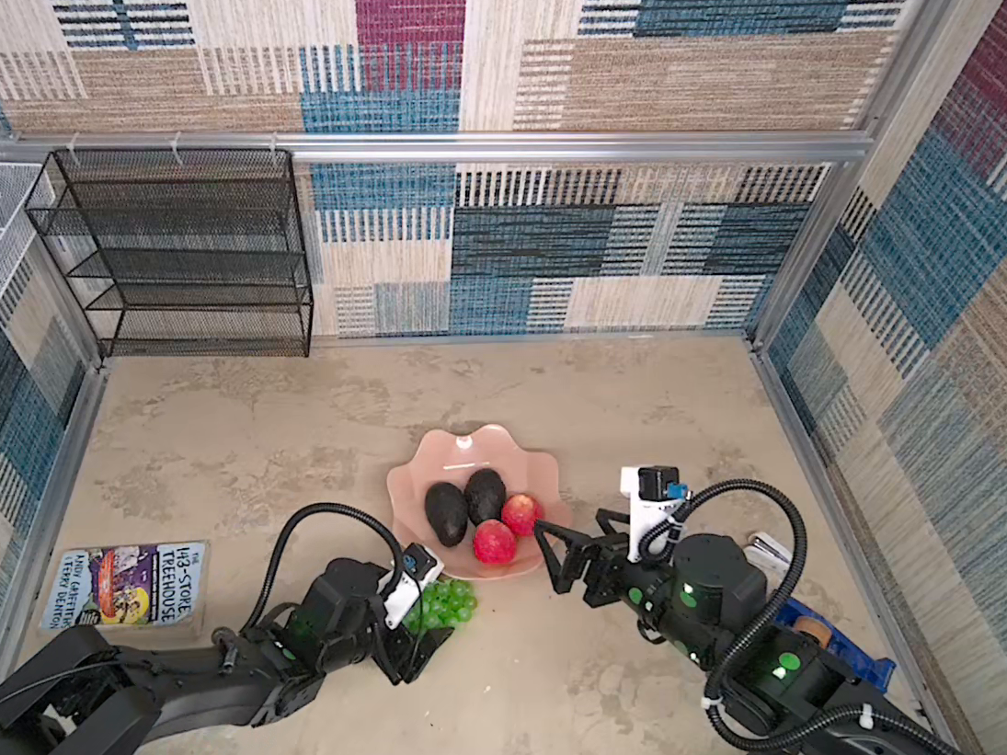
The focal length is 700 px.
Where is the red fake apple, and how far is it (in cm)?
(494, 543), 90.7 cm
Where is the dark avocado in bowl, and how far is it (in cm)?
(486, 490), 97.0 cm
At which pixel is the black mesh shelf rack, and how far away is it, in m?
(168, 253), 1.129 m
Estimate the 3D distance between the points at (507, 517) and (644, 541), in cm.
30.3
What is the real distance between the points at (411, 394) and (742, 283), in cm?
60.0
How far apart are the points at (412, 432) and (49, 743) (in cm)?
71.4
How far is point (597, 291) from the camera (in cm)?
121.4
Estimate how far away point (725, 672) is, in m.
0.582
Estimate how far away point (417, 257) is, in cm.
114.9
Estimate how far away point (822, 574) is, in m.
0.949
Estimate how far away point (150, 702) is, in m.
0.468
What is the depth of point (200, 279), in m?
1.173
